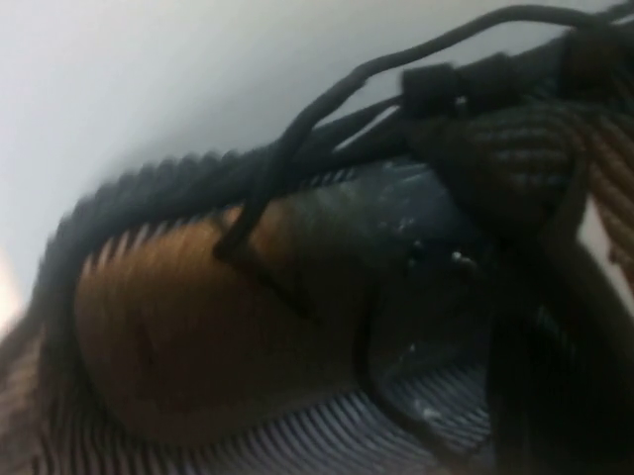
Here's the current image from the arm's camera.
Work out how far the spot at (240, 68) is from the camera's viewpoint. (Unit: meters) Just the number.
0.18
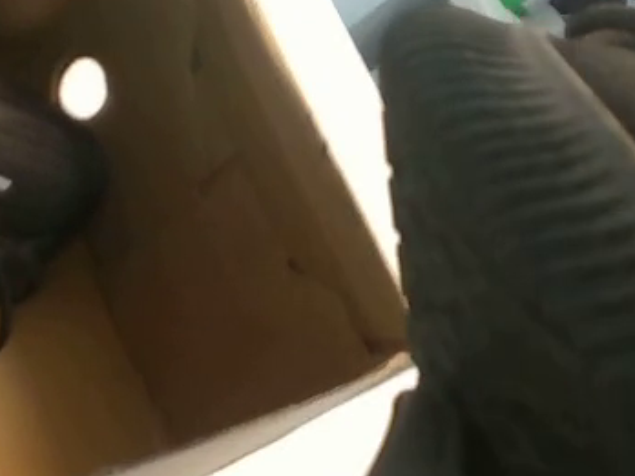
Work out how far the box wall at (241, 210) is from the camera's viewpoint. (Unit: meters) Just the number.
0.44
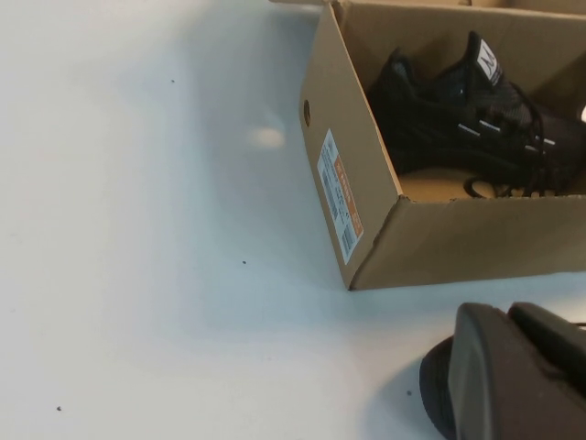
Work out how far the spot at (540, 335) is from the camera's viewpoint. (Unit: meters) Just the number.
0.10
